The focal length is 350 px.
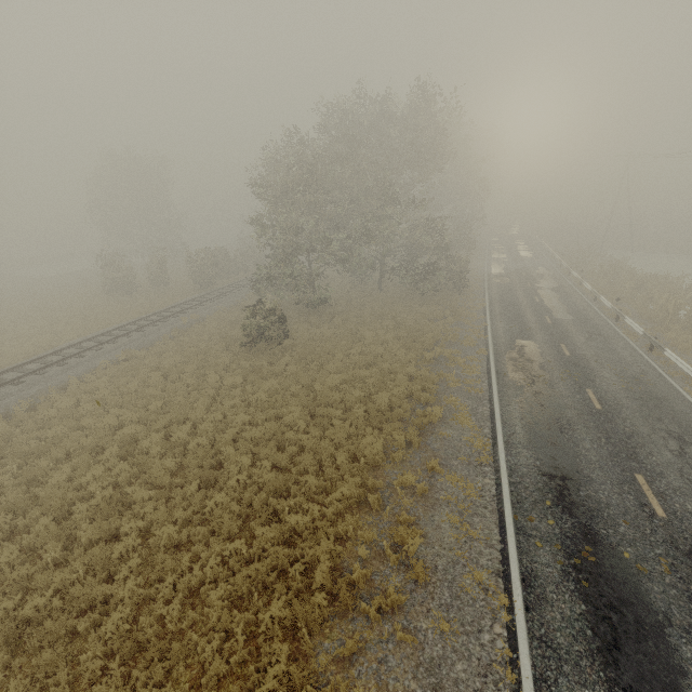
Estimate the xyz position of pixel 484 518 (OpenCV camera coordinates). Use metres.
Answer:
(3.71, 4.60, 9.23)

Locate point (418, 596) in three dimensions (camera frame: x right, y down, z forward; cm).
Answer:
(158, 543, 751)

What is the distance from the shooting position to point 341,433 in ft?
40.4

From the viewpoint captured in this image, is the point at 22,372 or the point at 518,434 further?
the point at 22,372

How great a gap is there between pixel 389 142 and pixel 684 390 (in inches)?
911

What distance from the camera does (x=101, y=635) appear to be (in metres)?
6.86

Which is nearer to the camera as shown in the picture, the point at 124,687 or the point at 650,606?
the point at 124,687

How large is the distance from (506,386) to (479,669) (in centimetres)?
1080

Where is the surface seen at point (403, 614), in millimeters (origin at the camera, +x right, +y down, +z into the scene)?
(1202, 5585, 7191)

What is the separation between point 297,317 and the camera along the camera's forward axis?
2559 cm

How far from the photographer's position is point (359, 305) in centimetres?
2783

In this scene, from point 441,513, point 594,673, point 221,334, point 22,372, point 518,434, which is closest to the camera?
point 594,673

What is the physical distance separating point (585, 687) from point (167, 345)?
21598 mm

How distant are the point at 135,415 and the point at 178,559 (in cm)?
752

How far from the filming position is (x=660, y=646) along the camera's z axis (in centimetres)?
630

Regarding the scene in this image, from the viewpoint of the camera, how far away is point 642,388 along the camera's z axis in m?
14.5

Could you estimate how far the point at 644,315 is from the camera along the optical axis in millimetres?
22672

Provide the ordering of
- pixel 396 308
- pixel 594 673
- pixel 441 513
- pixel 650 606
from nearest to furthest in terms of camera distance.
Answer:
pixel 594 673
pixel 650 606
pixel 441 513
pixel 396 308

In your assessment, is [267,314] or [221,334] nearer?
[267,314]

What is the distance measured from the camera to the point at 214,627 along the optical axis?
23.9ft

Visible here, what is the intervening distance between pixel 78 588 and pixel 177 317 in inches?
806

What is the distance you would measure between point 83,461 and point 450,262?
27928mm
